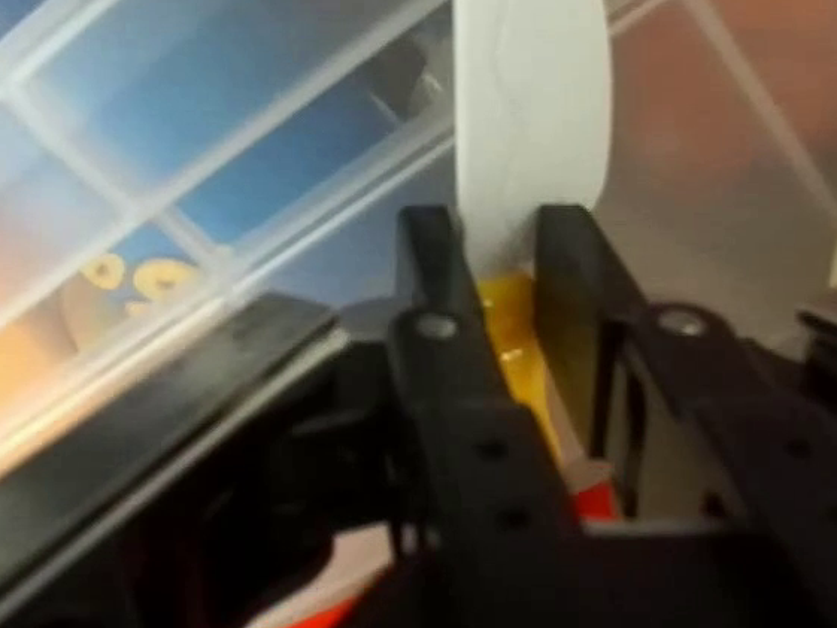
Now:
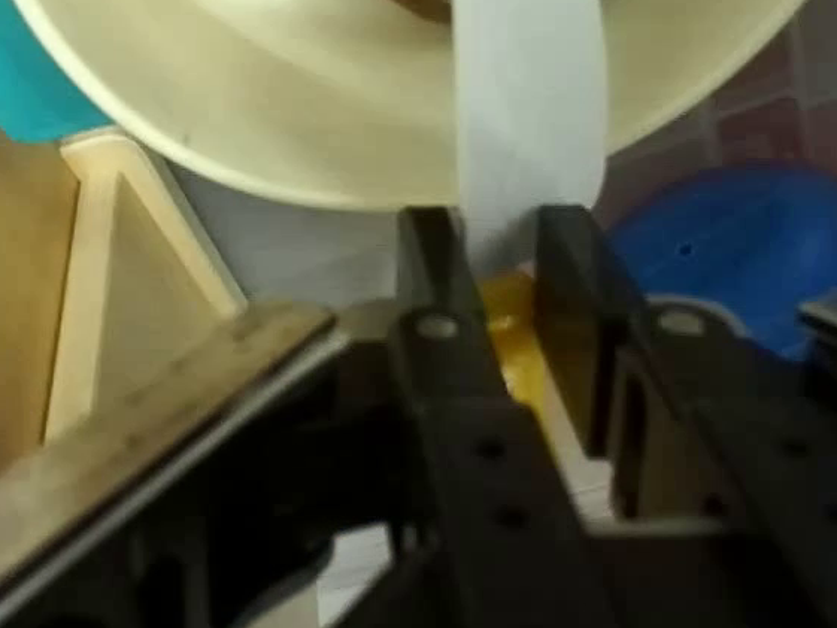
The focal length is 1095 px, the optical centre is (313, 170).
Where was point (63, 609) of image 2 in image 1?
on the gripper
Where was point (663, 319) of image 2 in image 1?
on the gripper
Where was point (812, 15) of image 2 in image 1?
out of view
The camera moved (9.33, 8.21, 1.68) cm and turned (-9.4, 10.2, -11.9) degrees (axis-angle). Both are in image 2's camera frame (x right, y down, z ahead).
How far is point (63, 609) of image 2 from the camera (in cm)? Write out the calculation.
Same point in image 1: it moves with the camera, so can't triangulate
Estimated depth ≈ 8.8 cm
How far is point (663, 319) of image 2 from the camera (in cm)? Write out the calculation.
Same point in image 1: it moves with the camera, so can't triangulate
Estimated depth ≈ 12.9 cm
